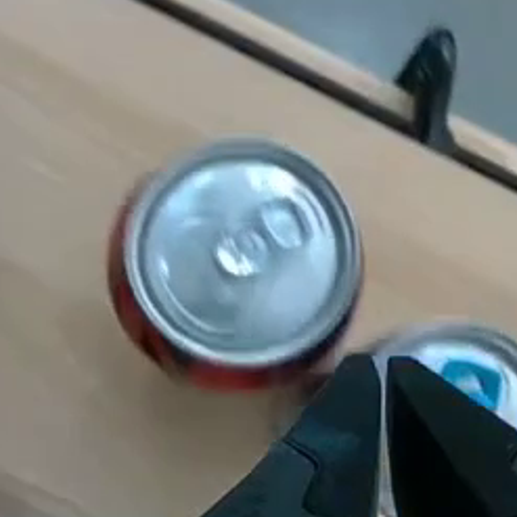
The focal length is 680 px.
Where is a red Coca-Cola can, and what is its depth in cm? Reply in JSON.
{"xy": [235, 256], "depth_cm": 15.7}
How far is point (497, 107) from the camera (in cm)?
129.7
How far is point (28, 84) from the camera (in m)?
0.278
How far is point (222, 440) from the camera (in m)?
0.267
